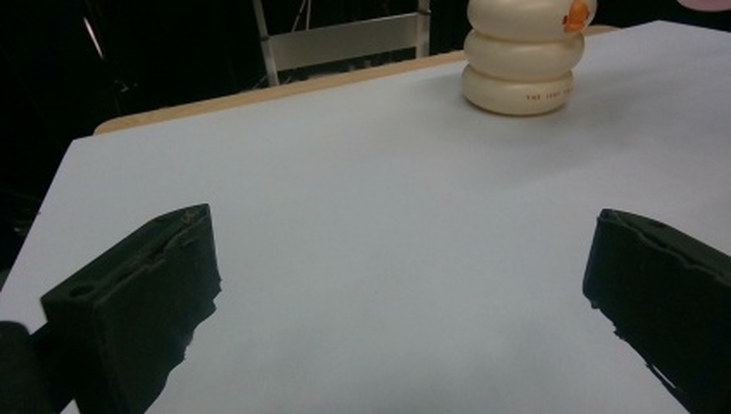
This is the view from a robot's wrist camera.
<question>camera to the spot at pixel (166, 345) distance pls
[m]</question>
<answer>0.068 m.</answer>
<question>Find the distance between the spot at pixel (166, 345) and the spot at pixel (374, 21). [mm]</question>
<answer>1873 mm.</answer>
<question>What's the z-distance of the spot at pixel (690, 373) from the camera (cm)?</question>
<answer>6.6 cm.</answer>
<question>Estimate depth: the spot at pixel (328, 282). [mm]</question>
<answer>201 mm.</answer>
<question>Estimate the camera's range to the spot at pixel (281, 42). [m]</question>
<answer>1.628 m.</answer>
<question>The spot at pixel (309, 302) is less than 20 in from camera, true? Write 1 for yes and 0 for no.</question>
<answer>1</answer>
